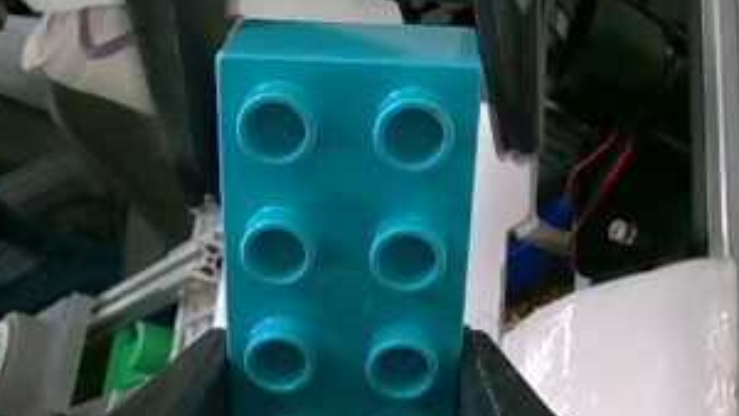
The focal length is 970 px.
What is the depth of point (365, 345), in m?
0.127
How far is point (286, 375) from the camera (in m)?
0.129
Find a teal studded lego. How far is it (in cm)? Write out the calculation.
Pixel: (348, 121)
Endpoints: (228, 253), (467, 262)
Size in pixels = sqrt((467 - 228)^2 + (262 - 253)^2) = 239 px
Real size ≈ 3.0 cm
Depth = focal length * real size / size in pixels = 970 * 3.0 / 239 = 12.2 cm
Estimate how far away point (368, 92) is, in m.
0.115
